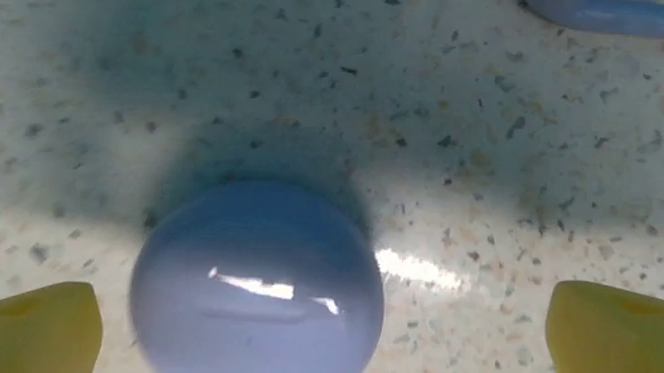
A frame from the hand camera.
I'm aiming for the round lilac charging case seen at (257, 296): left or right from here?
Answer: left
